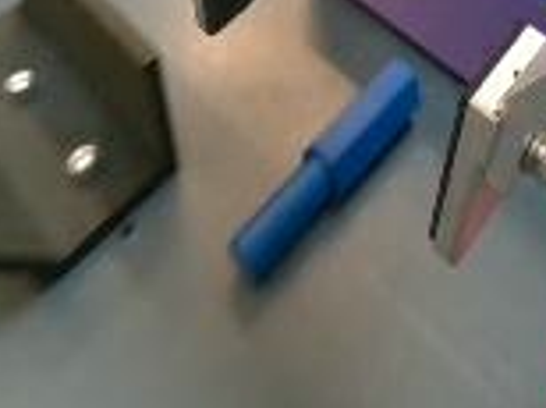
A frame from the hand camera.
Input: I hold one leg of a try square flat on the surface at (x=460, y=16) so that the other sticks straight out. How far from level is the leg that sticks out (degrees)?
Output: 2
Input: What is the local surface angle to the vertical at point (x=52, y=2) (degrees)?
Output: 3
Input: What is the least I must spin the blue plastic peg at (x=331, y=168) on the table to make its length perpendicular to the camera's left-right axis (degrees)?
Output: 50
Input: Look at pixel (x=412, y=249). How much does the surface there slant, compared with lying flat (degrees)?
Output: 0
